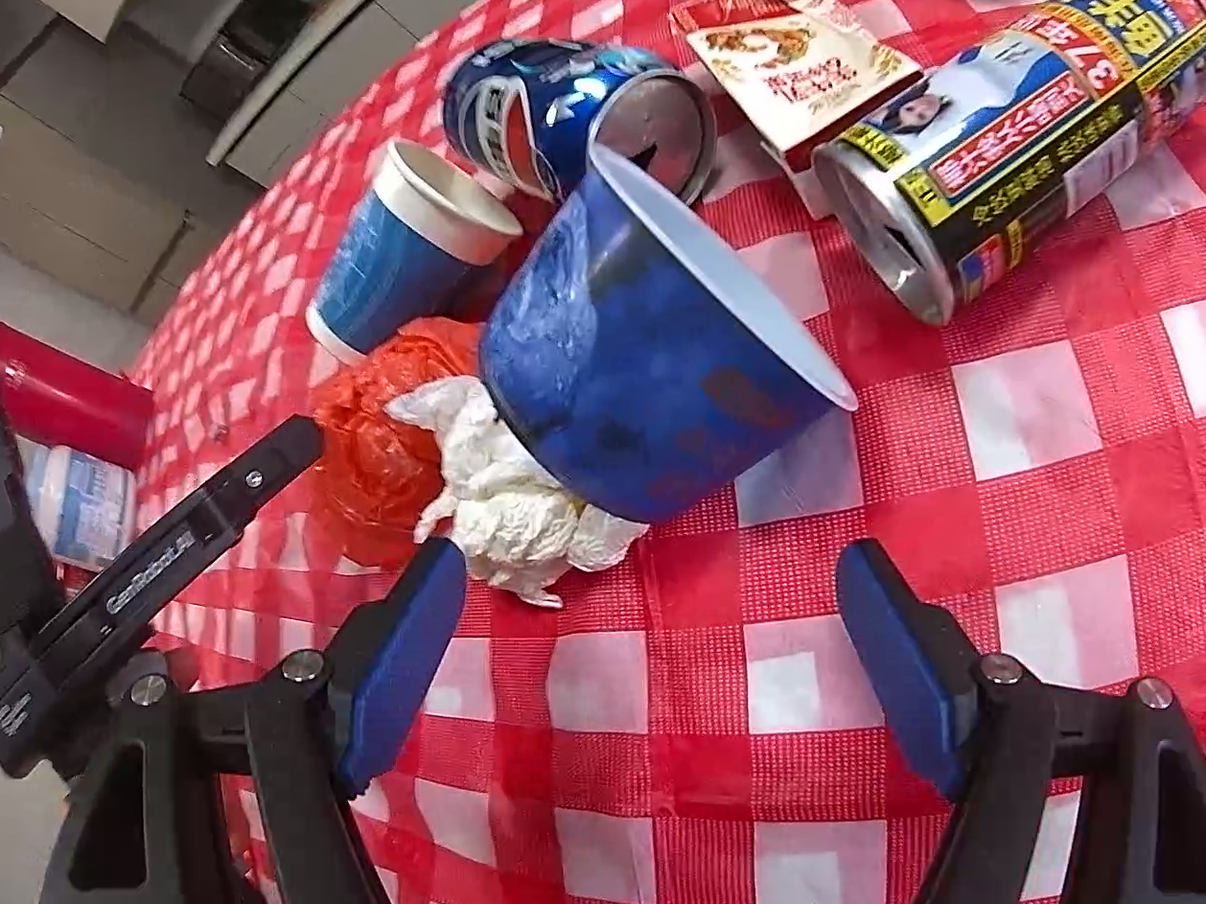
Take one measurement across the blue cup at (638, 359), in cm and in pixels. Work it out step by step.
Physical span: about 6.2 cm
Edges: (534, 246), (743, 472)
Span in pixels = sqrt((743 - 534)^2 + (472 - 246)^2) = 308 px
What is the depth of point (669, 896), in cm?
11.5
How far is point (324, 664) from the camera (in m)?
0.07
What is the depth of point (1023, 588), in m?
0.11
